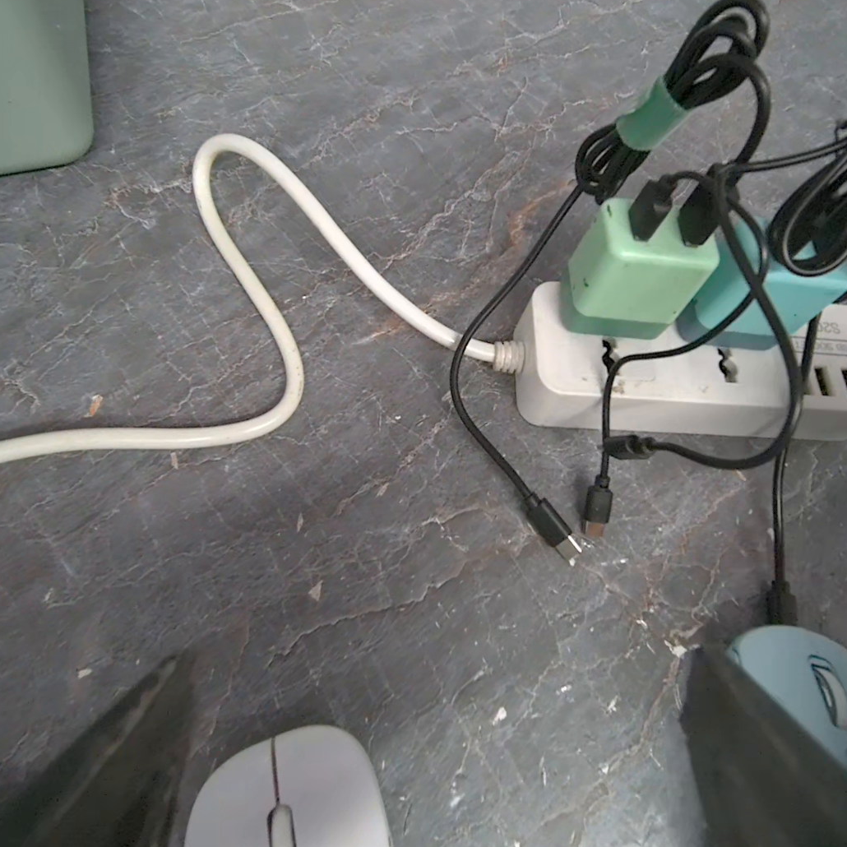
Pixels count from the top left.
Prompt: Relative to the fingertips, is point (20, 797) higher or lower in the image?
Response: lower

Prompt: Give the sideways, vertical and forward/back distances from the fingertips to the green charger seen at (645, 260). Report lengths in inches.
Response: 2.7 inches to the right / 1.6 inches up / 4.5 inches forward

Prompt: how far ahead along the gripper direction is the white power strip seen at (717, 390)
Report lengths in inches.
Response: 5.1 inches

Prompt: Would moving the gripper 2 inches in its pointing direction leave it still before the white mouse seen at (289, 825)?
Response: no

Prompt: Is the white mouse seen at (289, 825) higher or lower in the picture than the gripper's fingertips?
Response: lower

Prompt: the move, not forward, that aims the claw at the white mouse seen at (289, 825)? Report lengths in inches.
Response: 1.6 inches to the left / 3.4 inches down

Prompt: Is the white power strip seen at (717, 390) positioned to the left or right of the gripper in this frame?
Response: right

